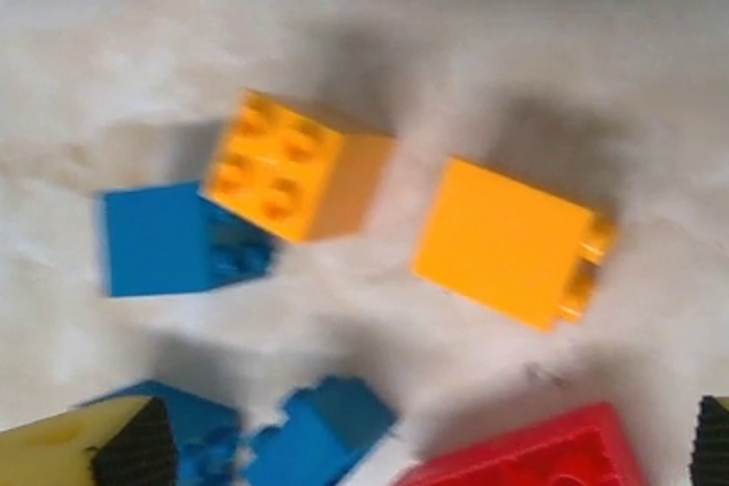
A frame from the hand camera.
(1) Sliding the blue brick at (205, 424) straight sideways out of the frame, which way is the shorter trip, right or left?
Solution: left
(2) Suppose the image is mirrored so that its left and right trade places. Is the blue brick at (205, 424) then on the left or right side?
Solution: right
(3) Treating the image as a 2D array with row 0 at the bottom, is the blue lego at (336, 424) in a lower-numbered row than the small orange-yellow plastic brick at (299, 168)?
Solution: yes
